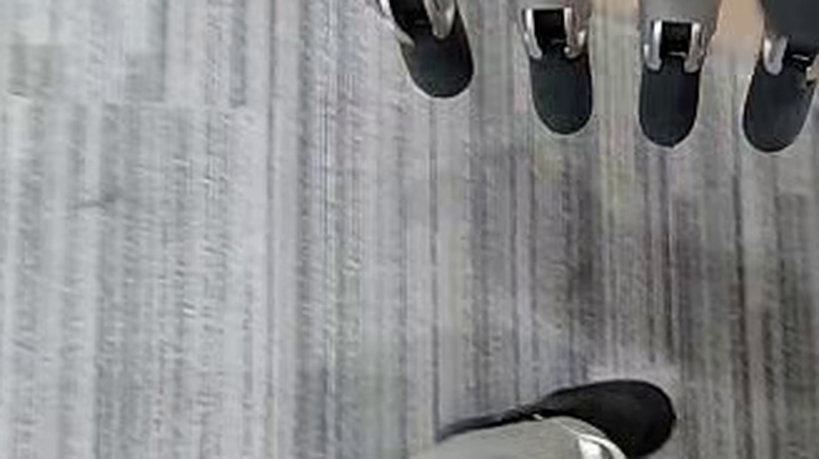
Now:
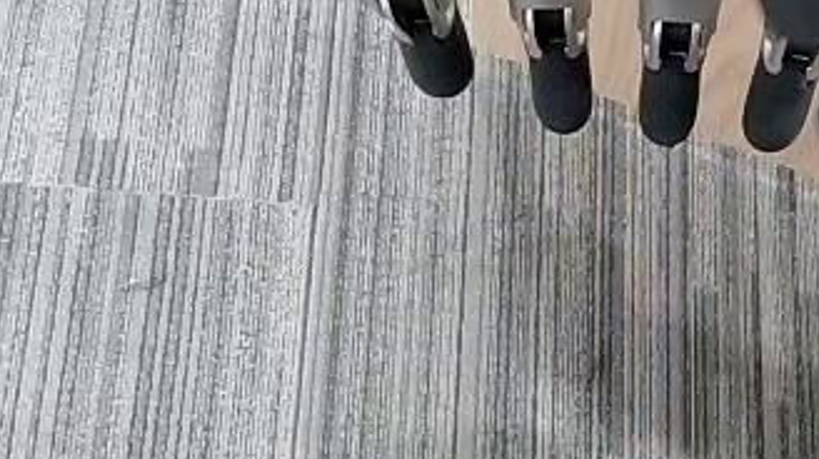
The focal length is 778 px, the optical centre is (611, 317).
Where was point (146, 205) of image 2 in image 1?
[89, 115]
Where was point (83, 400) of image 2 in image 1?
[44, 323]
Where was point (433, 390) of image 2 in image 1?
[409, 304]
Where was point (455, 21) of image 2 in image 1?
on the gripper
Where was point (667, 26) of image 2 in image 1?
on the gripper
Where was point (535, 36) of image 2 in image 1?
on the gripper
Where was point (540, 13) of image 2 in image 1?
on the gripper
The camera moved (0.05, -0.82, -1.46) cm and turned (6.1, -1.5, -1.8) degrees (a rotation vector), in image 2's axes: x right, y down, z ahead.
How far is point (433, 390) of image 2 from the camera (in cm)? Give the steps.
Same point in image 1: (409, 304)
Lens distortion: small
With the camera's turn undone = (409, 304) rotated by (-6.1, 1.5, 1.8) degrees = (429, 381)
Parallax in y = 381 - 390 = -9 px, too small to triangulate
Depth by eye ≈ 59.9 cm
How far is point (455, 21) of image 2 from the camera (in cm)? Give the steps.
Same point in image 1: it moves with the camera, so can't triangulate
Depth by eye ≈ 17.1 cm
